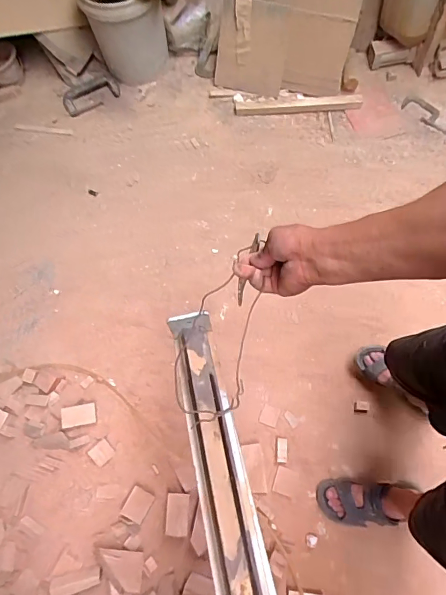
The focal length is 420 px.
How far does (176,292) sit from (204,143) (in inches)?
23.66

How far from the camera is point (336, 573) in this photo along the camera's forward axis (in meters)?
1.086

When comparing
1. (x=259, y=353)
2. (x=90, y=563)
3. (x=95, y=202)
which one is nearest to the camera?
(x=90, y=563)

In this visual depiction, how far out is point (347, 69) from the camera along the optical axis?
167.0cm

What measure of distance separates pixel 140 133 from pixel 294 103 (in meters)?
0.602

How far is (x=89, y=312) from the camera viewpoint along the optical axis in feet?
4.516

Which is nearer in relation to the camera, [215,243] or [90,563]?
[90,563]

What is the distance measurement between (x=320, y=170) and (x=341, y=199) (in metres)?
0.139

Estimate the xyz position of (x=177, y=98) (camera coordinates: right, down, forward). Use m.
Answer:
(-0.175, -0.767, 1.634)

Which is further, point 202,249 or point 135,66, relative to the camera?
point 135,66

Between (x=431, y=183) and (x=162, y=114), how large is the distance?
3.464 ft

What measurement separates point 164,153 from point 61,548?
128.8 centimetres

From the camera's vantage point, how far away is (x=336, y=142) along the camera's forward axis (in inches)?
64.17

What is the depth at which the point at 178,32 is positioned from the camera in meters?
1.653

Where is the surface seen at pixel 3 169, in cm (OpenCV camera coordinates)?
(-82.3, -48.1, 159.0)

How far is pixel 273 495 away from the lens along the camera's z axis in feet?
3.801

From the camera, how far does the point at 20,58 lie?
1.637m

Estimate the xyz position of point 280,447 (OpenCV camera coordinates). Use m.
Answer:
(0.163, 0.429, 1.214)

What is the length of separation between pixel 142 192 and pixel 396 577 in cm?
140.5

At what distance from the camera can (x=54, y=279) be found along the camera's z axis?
1402mm

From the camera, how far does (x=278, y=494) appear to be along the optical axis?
3.810 ft

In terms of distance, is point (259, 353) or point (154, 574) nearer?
point (154, 574)

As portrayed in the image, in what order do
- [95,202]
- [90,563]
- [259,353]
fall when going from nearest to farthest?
[90,563], [259,353], [95,202]
